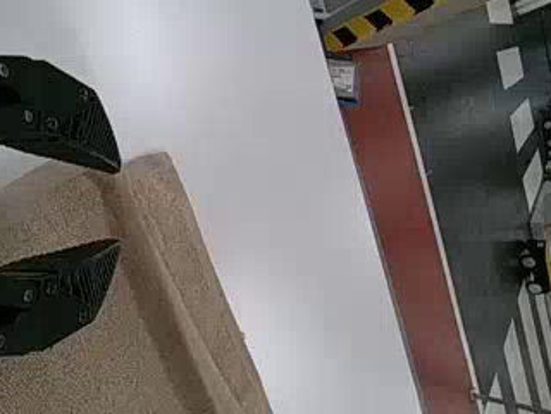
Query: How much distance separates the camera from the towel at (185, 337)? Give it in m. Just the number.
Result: 0.280
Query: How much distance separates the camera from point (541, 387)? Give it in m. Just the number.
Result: 4.914
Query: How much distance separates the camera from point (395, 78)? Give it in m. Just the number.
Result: 2.743
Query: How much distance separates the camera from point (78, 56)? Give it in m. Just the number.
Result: 0.248
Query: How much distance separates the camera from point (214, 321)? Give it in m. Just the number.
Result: 0.308
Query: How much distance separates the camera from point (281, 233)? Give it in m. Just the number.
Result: 0.383
